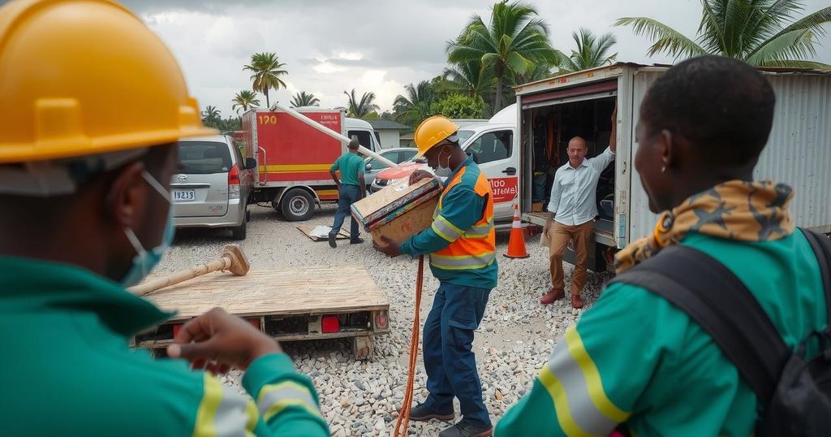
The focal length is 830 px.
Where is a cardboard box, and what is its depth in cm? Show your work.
Position in the image: (399, 209)
Edge pixels: (360, 222), (440, 194)
Size in pixels = √((440 − 360)² + (222 − 194)²) = 85 px
Physical size ≈ 45.3 cm
Depth = focal length × physical size ÷ size in pixels = 830 × 45.3 ÷ 85 = 442.3 cm
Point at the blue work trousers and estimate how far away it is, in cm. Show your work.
Position in the image: (454, 351)
Edge pixels: (453, 284), (464, 417)
Size in pixels = √((464 − 453)² + (417 − 284)²) = 133 px
Physical size ≈ 69.2 cm
Depth = focal length × physical size ÷ size in pixels = 830 × 69.2 ÷ 133 = 431.8 cm
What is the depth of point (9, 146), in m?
1.906
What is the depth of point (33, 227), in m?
1.926
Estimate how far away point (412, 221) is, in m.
4.522
